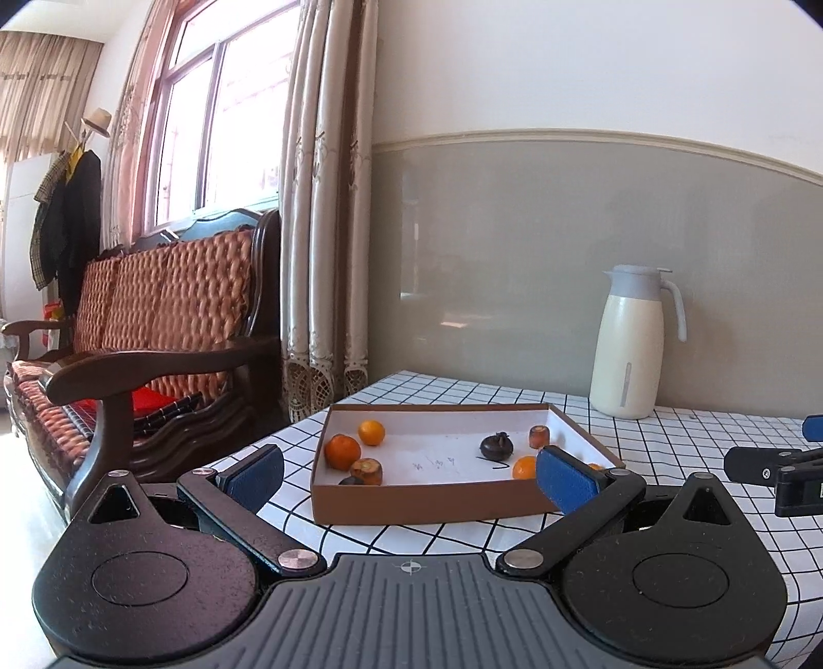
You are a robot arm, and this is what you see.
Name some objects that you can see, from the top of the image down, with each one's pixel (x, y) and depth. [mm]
- beige curtain: [325, 189]; 783 mm
- beige curtain: [120, 224]; 1435 mm
- brown tufted wooden sofa: [179, 319]; 1017 mm
- white thermos jug: [625, 379]; 602 mm
- red cushion: [145, 401]; 905 mm
- orange fruit: [371, 432]; 503 mm
- brown cylindrical object: [539, 436]; 507 mm
- orange fruit: [341, 451]; 432 mm
- orange fruit: [524, 468]; 404 mm
- brown and white tray: [434, 471]; 451 mm
- brown cylindrical object: [369, 471]; 405 mm

